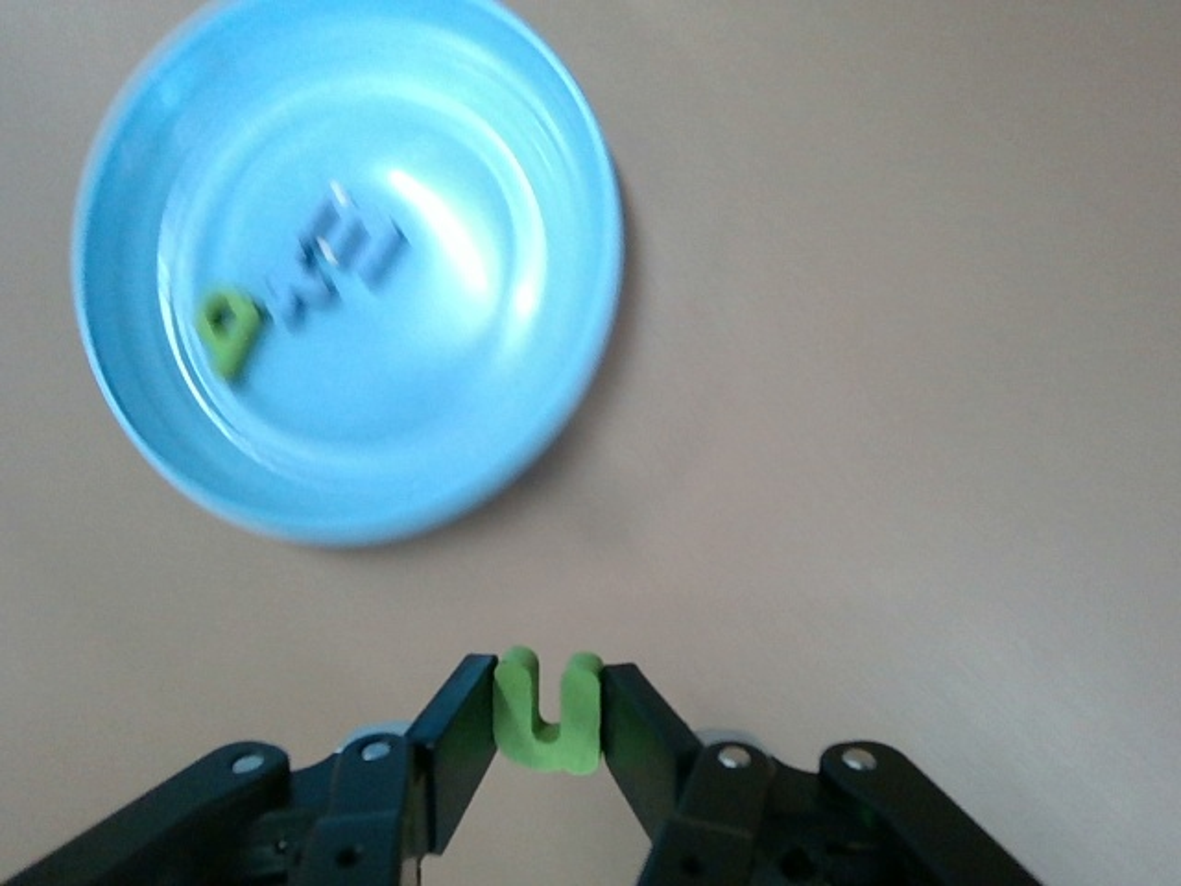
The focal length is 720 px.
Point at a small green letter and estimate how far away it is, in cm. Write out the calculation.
Position in the image: (227, 318)
Edges: (212, 358), (241, 295)
Size in pixels = √((241 - 212)² + (358 - 295)²) = 69 px
Actual size ≈ 2.6 cm
Depth = focal length × actual size / size in pixels = 720 × 2.6 / 69 = 27.1 cm
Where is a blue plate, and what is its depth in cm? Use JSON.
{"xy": [351, 229], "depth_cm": 26.0}
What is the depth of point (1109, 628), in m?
0.23
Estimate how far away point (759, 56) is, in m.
0.25
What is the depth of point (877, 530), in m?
0.24
